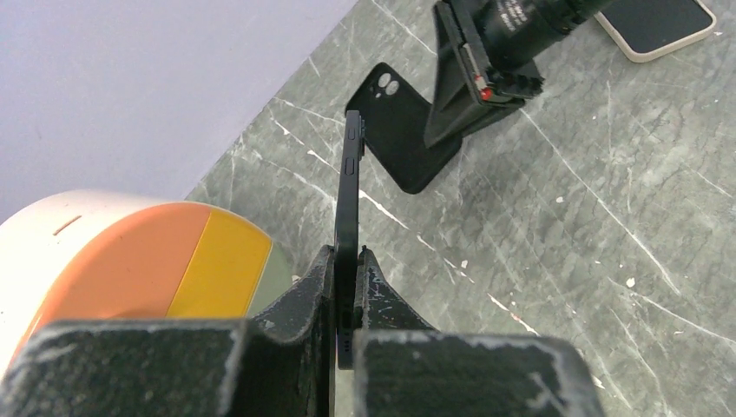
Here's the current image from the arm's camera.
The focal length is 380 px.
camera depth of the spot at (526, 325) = 33.6 cm
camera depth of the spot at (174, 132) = 58.4 cm
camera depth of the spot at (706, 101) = 34.3 cm
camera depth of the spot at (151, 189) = 60.9 cm
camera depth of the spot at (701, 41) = 36.7 cm
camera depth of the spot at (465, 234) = 39.5 cm
